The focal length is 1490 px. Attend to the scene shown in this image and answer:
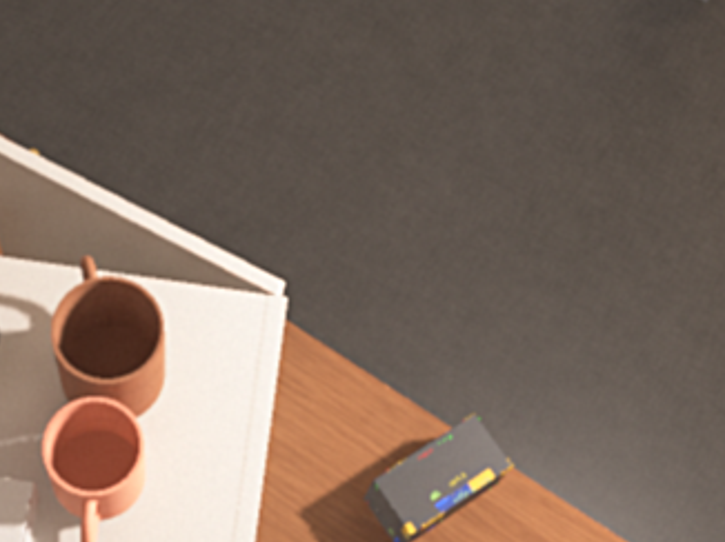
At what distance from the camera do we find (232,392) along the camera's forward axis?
124.6cm

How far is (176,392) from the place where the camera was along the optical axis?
1.24 meters

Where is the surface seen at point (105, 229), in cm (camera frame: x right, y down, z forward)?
(-23.4, -3.7, 134.3)

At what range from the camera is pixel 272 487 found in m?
1.56

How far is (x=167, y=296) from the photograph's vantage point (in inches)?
49.99

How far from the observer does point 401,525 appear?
1.49 meters

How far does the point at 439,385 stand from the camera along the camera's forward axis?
2.57 metres

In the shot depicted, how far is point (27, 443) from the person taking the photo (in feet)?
3.96

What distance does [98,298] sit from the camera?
118.5cm

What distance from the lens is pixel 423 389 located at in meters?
2.56
